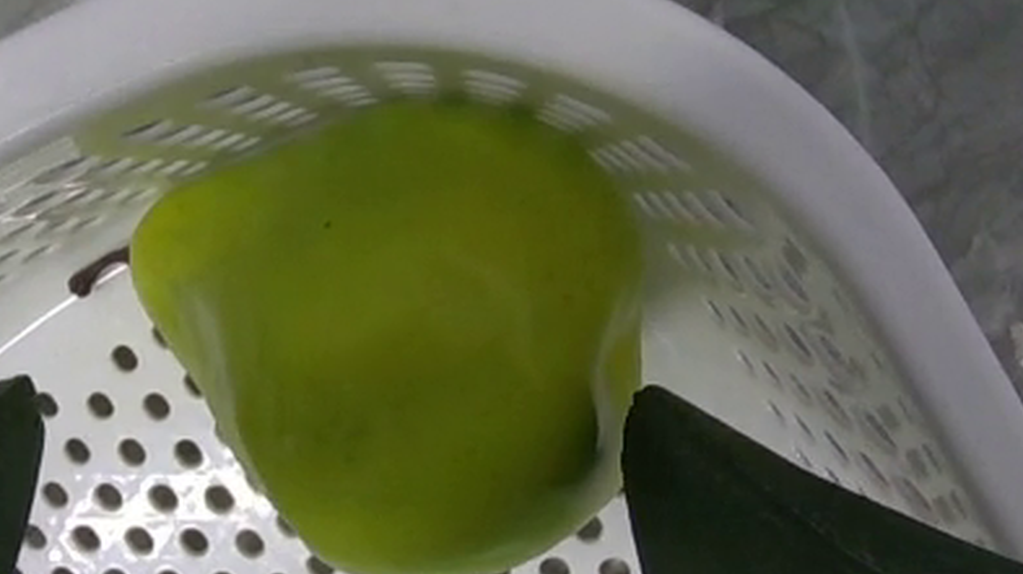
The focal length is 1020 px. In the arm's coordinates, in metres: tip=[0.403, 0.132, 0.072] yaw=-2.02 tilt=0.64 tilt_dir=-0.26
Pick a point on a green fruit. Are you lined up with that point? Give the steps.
Green fruit: pixel (395, 297)
Spot straight below the gripper: (323, 412)
Offset right in the picture ~ 0.011 m
Offset up in the picture ~ 0.020 m
Picture right, in the arm's axes = (cos(yaw), sin(yaw)) = (cos(-2.02), sin(-2.02)) = (-0.434, -0.901)
Picture up, in the arm's axes = (-sin(yaw), cos(yaw)) = (0.901, -0.434)
Move = offset right * picture right + offset up * picture up = 0.011 * (-0.434, -0.901) + 0.020 * (0.901, -0.434) = (0.013, -0.019) m
New position = tip + move = (0.403, 0.132) + (0.013, -0.019) = (0.416, 0.113) m
Distance to move = sqrt(0.013**2 + (-0.019)**2) = 0.023 m
Lined up (within 0.02 m)? 0.023 >= 0.02, so no
